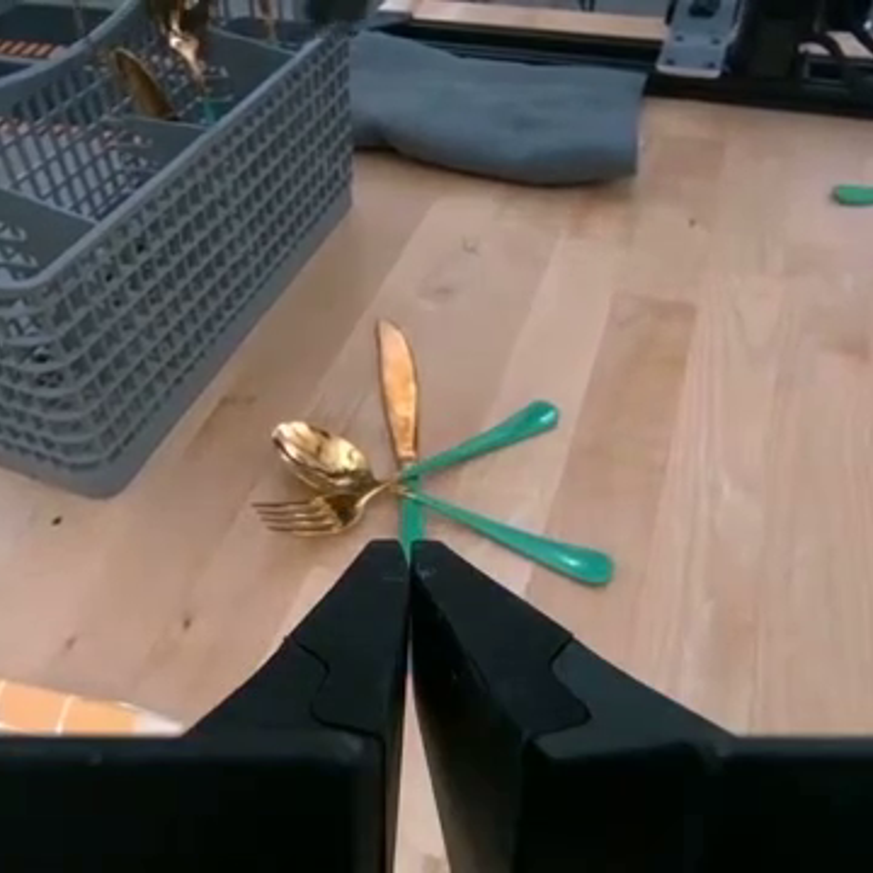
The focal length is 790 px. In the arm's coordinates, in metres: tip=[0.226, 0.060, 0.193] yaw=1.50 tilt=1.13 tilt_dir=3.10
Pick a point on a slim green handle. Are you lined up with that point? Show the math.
Slim green handle: at (580, 561)
Going straight down, the gripper lands: below the image
Error right in the image: about 0.083 m
Error up in the image: about 0.146 m
Image right, in the arm's axes = (cos(yaw), sin(yaw)) = (cos(1.50), sin(1.50)) = (0.071, 0.997)
Image up, in the arm's axes = (-sin(yaw), cos(yaw)) = (-0.997, 0.071)
Move = error right * image right + error up * image up = 0.083 * (0.071, 0.997) + 0.146 * (-0.997, 0.071) = (-0.140, 0.093) m
Target = tip + move = (0.226, 0.060) + (-0.140, 0.093) = (0.086, 0.153) m
Distance to move = sqrt((-0.140)^2 + 0.093^2) = 0.168 m
Lined up (within 0.02 m)? 0.168 >= 0.02, so no
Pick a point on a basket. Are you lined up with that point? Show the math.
Basket: at (95, 234)
Going straight down, the gripper lands: below the image
Error right in the image: about -0.121 m
Error up in the image: about 0.236 m
Image right, in the arm's axes = (cos(yaw), sin(yaw)) = (cos(1.50), sin(1.50)) = (0.071, 0.997)
Image up, in the arm's axes = (-sin(yaw), cos(yaw)) = (-0.997, 0.071)
Move = error right * image right + error up * image up = -0.121 * (0.071, 0.997) + 0.236 * (-0.997, 0.071) = (-0.244, -0.104) m
Target = tip + move = (0.226, 0.060) + (-0.244, -0.104) = (-0.018, -0.044) m
Distance to move = sqrt((-0.244)^2 + (-0.104)^2) = 0.265 m
Lined up (within 0.02 m)? 0.265 >= 0.02, so no
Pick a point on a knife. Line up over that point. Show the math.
Knife: at (396, 362)
Going straight down, the gripper lands: below the image
Error right in the image: about 0.008 m
Error up in the image: about 0.284 m
Image right, in the arm's axes = (cos(yaw), sin(yaw)) = (cos(1.50), sin(1.50)) = (0.071, 0.997)
Image up, in the arm's axes = (-sin(yaw), cos(yaw)) = (-0.997, 0.071)
Move = error right * image right + error up * image up = 0.008 * (0.071, 0.997) + 0.284 * (-0.997, 0.071) = (-0.283, 0.028) m
Target = tip + move = (0.226, 0.060) + (-0.283, 0.028) = (-0.057, 0.088) m
Distance to move = sqrt((-0.283)^2 + 0.028^2) = 0.284 m
Already lined up (within 0.02 m)? 0.284 >= 0.02, so no
